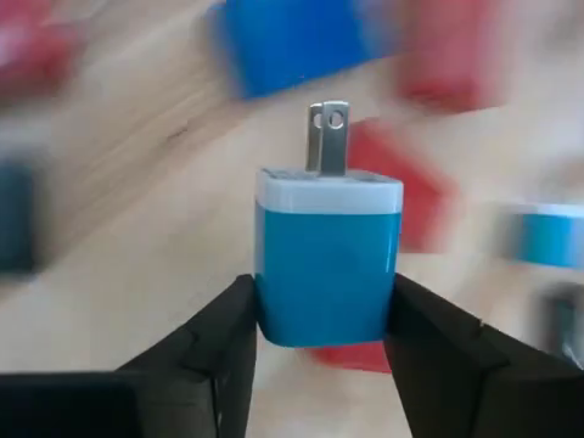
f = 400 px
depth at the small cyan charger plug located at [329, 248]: 0.08 m
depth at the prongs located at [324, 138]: 0.09 m
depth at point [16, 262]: 0.11 m
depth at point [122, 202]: 0.13 m
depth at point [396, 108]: 0.19 m
